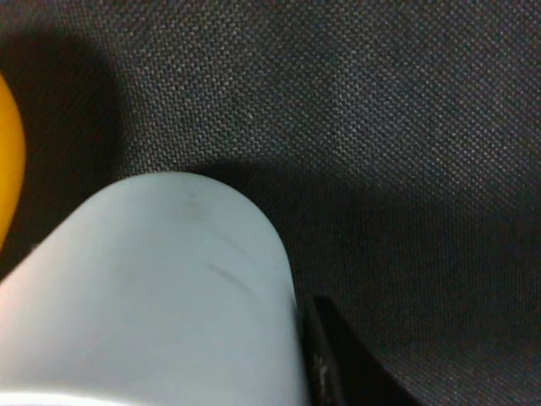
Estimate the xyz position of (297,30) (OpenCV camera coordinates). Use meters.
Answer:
(0.008, -0.056, 0.167)

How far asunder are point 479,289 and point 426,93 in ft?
0.250

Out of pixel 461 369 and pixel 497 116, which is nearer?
pixel 497 116

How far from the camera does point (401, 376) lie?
0.201 m

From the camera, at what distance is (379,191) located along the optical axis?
0.597 ft

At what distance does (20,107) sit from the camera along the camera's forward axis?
16.6cm

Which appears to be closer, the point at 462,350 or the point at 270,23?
the point at 270,23

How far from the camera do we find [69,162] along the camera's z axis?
0.563 ft

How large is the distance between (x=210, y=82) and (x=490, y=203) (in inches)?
4.24

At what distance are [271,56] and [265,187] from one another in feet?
0.143

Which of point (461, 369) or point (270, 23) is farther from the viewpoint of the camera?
point (461, 369)

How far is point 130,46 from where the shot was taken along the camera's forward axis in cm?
16.4

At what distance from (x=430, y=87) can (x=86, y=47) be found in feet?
0.369

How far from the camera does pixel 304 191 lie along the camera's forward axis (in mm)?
180

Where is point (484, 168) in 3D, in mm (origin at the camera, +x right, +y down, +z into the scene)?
(75, -12, 183)

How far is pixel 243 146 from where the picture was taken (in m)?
0.174

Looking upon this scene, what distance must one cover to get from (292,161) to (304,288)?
0.047 meters

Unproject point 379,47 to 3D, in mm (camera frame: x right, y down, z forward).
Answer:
(35, -51, 170)

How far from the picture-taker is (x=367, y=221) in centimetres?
18.4

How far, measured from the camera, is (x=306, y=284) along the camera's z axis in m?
0.188

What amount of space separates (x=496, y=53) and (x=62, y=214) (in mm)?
155
